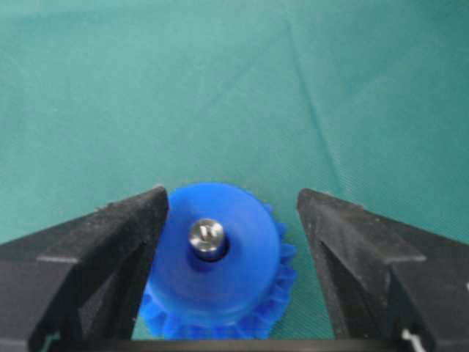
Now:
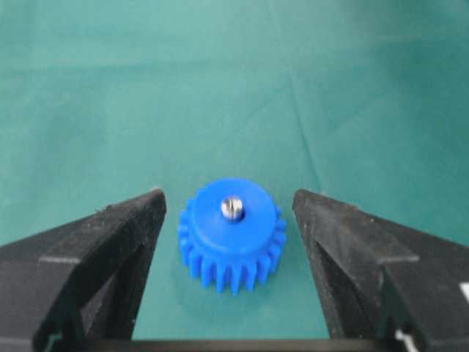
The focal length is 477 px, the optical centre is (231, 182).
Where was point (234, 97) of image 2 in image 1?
[210, 53]
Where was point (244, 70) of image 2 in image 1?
[222, 14]
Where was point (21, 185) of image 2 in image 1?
out of view
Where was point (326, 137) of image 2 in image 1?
[342, 104]
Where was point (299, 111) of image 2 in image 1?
[302, 69]
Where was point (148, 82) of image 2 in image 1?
[87, 36]
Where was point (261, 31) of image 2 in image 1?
out of view
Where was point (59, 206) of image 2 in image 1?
out of view
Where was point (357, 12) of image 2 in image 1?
out of view
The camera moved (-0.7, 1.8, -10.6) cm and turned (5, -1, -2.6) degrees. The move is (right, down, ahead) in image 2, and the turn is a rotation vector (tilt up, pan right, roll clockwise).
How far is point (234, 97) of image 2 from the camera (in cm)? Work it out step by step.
Match in image 1: (210, 53)
Lens distortion: small
Without the rotation = (210, 53) rotated by (-5, 1, 2.6) degrees = (223, 96)
Parallax in x = 223 - 234 = -11 px
Pixels from centre = 223 - 231 = -8 px
Depth = (focal length * move right - pixels from centre * move ahead) / parallax = (477 * (-0.7) - (-8) * (-10.6)) / (-11) = (-333.9 - 84.8) / (-11) = -418.7 / (-11) = 38.1 cm
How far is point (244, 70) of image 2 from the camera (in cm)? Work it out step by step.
Match in image 1: (222, 14)
Lens distortion: small
Without the rotation = (222, 14) rotated by (-5, 1, 2.6) degrees = (237, 59)
Parallax in y = 59 - 70 = -11 px
Pixels from centre = 59 - 182 = -123 px
Depth = (focal length * move down - pixels from centre * move ahead) / parallax = (477 * 1.8 - (-123) * (-10.6)) / (-11) = (858.6 - 1303.8) / (-11) = -445.2 / (-11) = 40.5 cm
